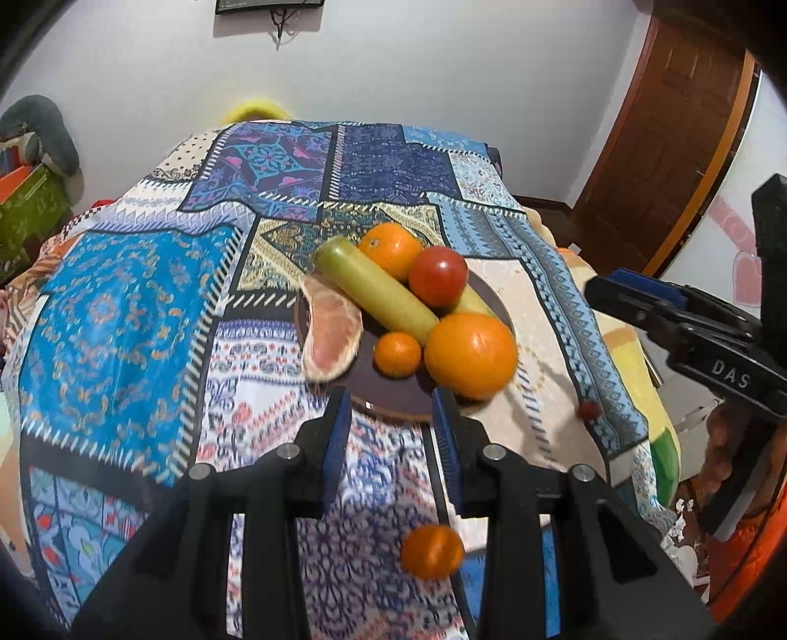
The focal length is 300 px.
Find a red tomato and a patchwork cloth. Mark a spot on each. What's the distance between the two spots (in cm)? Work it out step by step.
Red tomato: pixel (438, 272), depth ≈ 22.6 cm
Patchwork cloth: pixel (154, 356), depth ≈ 18.8 cm
Gap in the image plane ≈ 23.9 cm
Depth gap = 22.6 − 18.8 = 3.8 cm
Distance = √(gap in the image plane² + depth gap²) = √(23.9² + 3.8²) = 24.2 cm
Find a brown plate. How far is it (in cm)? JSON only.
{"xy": [381, 396], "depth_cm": 20.3}
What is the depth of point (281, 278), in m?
0.270
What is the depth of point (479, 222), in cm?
42.4
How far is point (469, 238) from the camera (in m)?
0.389
